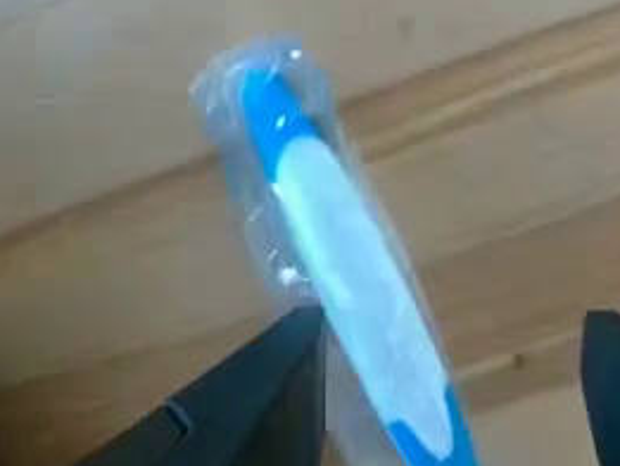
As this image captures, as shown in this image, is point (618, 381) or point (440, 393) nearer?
point (618, 381)

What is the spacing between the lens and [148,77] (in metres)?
0.110

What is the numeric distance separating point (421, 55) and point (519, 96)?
0.017 m

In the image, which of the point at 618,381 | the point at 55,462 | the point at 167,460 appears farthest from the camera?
the point at 55,462

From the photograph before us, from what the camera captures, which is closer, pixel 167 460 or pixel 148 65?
pixel 167 460

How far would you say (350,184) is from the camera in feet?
0.372

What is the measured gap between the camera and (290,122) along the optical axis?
11.0 centimetres

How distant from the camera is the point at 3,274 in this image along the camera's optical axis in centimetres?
12.1

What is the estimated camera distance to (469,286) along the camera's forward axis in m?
0.128

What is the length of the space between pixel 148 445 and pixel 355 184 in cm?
6.0

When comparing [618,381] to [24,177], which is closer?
[618,381]

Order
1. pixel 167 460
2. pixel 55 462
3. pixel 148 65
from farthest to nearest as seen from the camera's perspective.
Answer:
1. pixel 55 462
2. pixel 148 65
3. pixel 167 460

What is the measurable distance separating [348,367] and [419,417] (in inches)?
0.60

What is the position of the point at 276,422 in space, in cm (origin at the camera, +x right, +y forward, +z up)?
(-0.3, 7.7, -1.9)

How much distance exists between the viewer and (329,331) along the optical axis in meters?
0.126

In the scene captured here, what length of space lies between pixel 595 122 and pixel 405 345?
46mm

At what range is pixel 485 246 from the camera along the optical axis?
0.125 metres

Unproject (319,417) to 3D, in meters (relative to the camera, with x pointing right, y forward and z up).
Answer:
(0.001, 0.101, -0.024)

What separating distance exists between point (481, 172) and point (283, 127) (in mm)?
32

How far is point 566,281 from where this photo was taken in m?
0.129

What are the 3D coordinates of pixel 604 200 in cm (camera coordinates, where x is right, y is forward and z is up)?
(4.9, 12.3, 0.5)

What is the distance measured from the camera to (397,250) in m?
0.124
